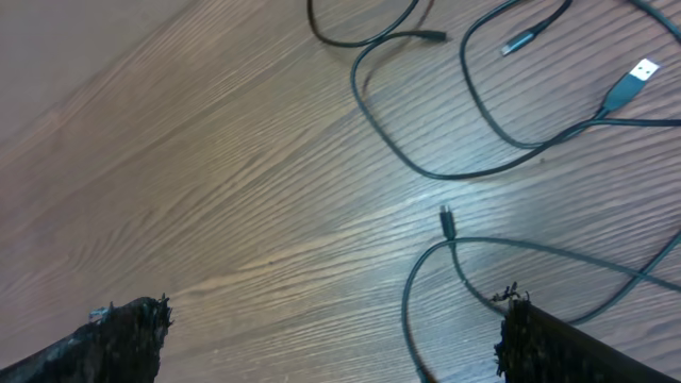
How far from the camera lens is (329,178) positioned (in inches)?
15.07

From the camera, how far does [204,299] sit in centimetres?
42.8

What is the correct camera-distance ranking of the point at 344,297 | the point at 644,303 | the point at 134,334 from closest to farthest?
1. the point at 134,334
2. the point at 644,303
3. the point at 344,297

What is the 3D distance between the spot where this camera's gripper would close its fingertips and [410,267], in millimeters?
261

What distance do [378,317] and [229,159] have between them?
0.259 meters

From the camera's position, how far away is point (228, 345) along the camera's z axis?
410 millimetres

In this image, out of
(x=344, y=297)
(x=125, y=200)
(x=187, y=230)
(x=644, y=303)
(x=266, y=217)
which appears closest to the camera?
(x=644, y=303)

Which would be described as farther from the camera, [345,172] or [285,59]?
[285,59]

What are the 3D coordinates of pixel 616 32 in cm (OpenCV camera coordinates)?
(24.2, -13.6, 29.7)

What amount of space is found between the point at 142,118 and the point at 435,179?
0.424m

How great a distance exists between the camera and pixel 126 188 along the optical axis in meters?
0.499

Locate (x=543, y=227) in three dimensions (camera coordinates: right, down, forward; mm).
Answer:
(182, 33, 303)

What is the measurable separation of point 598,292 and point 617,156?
0.114m

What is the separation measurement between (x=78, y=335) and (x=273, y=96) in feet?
1.250

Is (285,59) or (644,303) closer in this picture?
(644,303)

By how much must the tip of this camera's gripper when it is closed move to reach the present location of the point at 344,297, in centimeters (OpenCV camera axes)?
(0.7, 7.9, 26.9)

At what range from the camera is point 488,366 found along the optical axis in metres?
0.308

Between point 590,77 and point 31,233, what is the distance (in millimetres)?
799

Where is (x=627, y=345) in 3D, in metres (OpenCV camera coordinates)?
(0.232, 0.125, 0.274)

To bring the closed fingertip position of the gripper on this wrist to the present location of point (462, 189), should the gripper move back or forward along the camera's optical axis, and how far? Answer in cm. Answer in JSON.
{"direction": "forward", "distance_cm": 23.6}

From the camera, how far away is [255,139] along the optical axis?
424mm

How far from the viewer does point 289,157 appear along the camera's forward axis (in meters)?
0.404

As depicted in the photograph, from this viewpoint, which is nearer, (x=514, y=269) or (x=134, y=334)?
(x=134, y=334)

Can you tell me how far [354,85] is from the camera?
0.378 meters

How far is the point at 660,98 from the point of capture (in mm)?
282

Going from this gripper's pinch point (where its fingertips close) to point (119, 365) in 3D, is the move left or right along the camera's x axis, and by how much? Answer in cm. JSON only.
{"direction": "left", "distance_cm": 4.9}

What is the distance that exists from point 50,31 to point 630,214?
0.690 m
